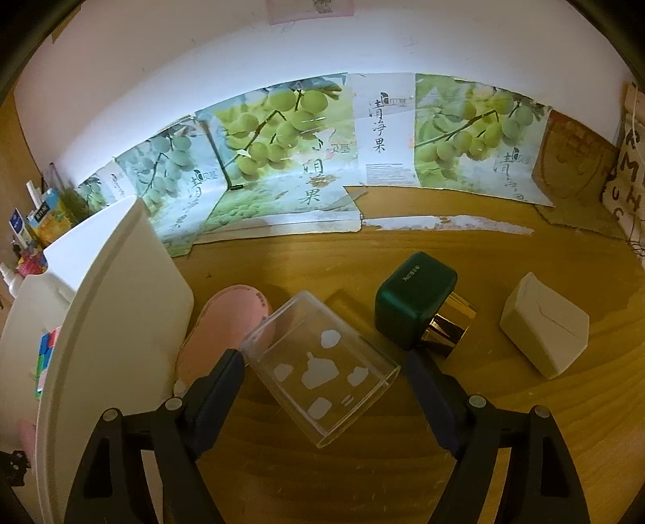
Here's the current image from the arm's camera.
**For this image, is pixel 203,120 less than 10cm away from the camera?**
no

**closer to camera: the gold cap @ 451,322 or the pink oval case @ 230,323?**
the gold cap

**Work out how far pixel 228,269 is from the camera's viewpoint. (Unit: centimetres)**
approximately 18.4cm

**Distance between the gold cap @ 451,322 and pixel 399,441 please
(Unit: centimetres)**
approximately 6.2cm

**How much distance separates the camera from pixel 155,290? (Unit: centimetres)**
approximately 11.9cm

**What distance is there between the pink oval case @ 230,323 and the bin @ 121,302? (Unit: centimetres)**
approximately 6.4cm

